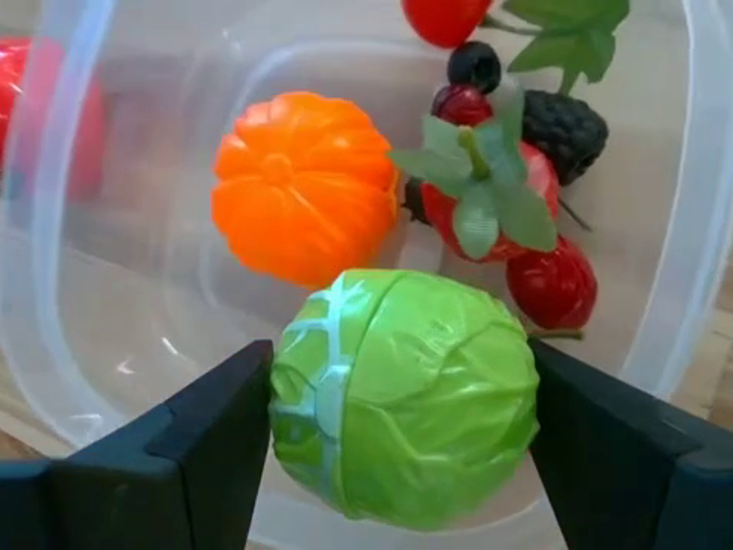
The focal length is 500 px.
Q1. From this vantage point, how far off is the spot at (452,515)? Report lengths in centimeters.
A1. approximately 8.4 cm

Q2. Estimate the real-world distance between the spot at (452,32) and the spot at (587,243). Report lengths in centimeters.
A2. approximately 7.1 cm

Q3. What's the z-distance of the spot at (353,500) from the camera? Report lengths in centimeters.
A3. approximately 8.4 cm

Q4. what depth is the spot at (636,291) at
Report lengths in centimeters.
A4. approximately 14.1 cm

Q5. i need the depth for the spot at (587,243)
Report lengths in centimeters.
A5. approximately 14.6 cm

